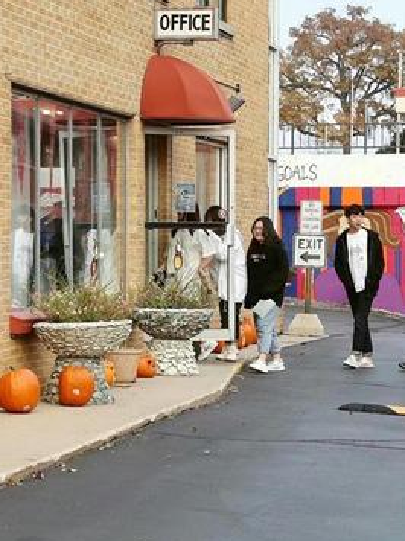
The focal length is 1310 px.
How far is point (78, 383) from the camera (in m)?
10.71
